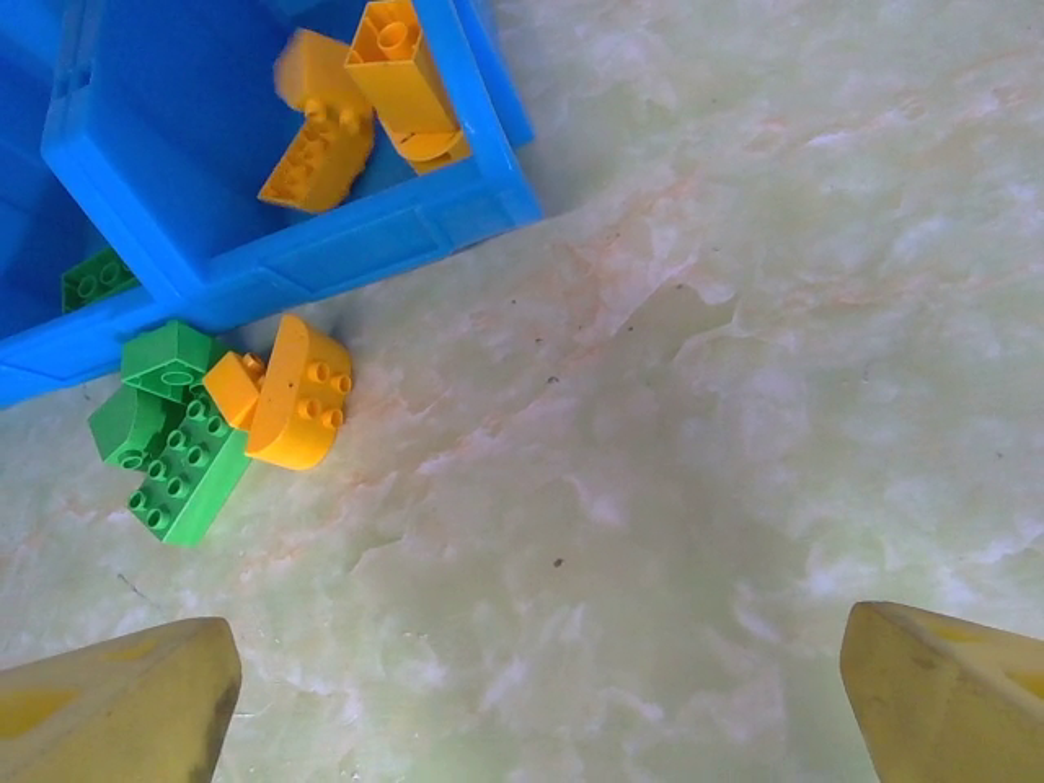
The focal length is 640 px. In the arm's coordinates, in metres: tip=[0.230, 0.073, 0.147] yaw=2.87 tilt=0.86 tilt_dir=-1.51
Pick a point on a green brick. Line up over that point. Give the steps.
Green brick: pixel (201, 465)
Where the gripper would land: (682, 633)
Error right in the picture ≈ -0.199 m
Error up in the picture ≈ 0.073 m
Picture right, in the arm's axes = (cos(yaw), sin(yaw)) = (cos(2.87), sin(2.87)) = (-0.963, 0.268)
Picture up, in the arm's axes = (-sin(yaw), cos(yaw)) = (-0.268, -0.963)
Move = error right · picture right + error up · picture up = -0.199 · (-0.963, 0.268) + 0.073 · (-0.268, -0.963) = (0.172, -0.124) m
Target = tip + move = (0.230, 0.073) + (0.172, -0.124) = (0.402, -0.051) m
Distance to move = √(0.172² + (-0.124)²) = 0.212 m
Lined up before the move (within 0.02 m)? 0.212 ≥ 0.02, so no
